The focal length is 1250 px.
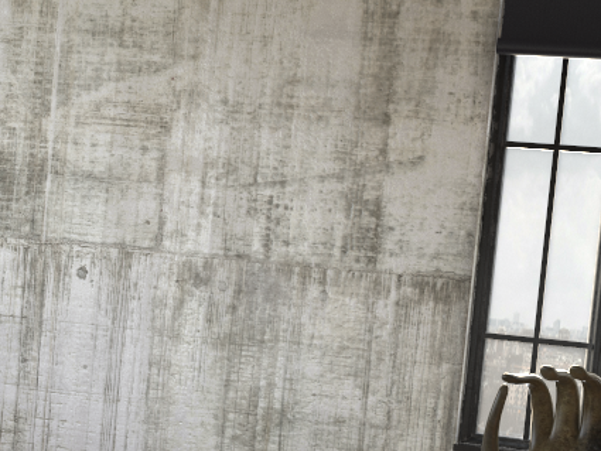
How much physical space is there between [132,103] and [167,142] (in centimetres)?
31

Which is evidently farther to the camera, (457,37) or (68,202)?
(68,202)

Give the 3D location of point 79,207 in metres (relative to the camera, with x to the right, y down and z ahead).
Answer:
(-1.25, -0.09, 7.45)

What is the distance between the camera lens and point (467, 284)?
21.9 ft

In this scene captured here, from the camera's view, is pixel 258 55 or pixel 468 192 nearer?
pixel 468 192

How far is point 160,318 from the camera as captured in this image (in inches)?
284

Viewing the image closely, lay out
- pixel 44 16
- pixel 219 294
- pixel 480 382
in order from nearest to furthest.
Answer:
pixel 480 382 → pixel 219 294 → pixel 44 16

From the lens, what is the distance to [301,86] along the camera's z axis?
709cm

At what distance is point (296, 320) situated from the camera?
6.96 meters

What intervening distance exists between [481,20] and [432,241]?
47.1 inches

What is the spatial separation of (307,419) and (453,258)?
1.20 meters

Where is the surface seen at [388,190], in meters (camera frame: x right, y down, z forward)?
(0.48, -0.19, 6.86)

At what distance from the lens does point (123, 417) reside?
7.23 m

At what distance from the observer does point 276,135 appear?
7.11 metres

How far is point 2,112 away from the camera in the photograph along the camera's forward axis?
7673 millimetres

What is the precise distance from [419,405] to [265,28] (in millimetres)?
2250

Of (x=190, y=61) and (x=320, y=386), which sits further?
(x=190, y=61)

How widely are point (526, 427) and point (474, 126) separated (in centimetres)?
163

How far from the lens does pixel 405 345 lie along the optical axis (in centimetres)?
674

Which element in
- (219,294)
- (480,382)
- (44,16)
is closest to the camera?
(480,382)

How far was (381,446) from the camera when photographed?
6.73 metres

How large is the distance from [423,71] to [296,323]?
5.02 ft

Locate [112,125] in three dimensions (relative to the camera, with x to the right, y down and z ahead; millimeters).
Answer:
(-1055, -555, 7436)
